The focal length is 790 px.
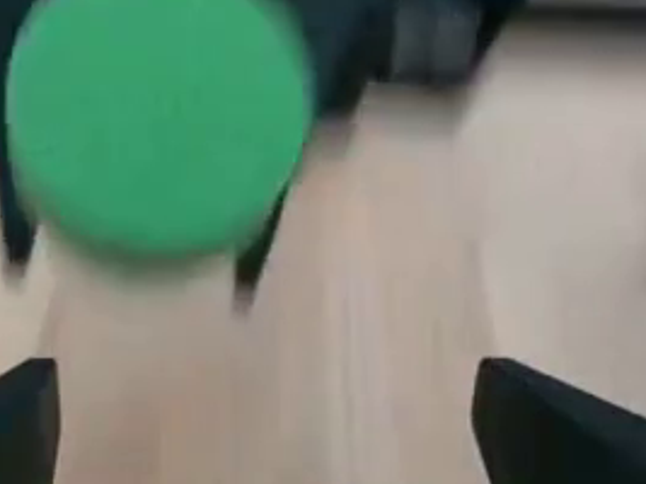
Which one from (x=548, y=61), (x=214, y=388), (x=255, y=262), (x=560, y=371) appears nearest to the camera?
(x=255, y=262)

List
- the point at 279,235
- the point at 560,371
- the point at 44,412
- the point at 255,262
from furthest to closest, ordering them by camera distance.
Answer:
the point at 279,235
the point at 560,371
the point at 255,262
the point at 44,412

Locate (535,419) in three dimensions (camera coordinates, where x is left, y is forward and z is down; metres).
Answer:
(-0.024, 0.094, 0.020)

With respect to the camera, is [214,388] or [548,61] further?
[548,61]

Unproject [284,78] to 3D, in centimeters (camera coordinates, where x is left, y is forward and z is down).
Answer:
(0.6, 11.3, -2.3)

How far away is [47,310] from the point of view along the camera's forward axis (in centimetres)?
33.7

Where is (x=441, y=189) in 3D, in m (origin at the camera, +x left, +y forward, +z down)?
(-0.061, 0.436, -0.028)

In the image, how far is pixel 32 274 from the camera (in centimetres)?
35.2

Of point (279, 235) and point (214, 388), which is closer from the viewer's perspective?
point (214, 388)

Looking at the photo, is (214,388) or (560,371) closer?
(214,388)

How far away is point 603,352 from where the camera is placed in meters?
0.361

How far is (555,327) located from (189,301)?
0.164m

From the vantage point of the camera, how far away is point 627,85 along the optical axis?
1.778 feet

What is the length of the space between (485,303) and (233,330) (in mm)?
117

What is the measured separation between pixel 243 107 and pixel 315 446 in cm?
21.6

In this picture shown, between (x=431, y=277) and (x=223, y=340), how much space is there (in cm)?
10.8

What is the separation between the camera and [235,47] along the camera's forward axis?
11.1cm

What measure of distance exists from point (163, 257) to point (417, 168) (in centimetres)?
35.2

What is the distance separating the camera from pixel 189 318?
0.344 metres

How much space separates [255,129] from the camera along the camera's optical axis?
0.365 ft

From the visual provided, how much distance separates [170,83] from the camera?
4.28 inches

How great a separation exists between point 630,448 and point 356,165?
1.213 feet

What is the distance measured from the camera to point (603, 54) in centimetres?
57.5
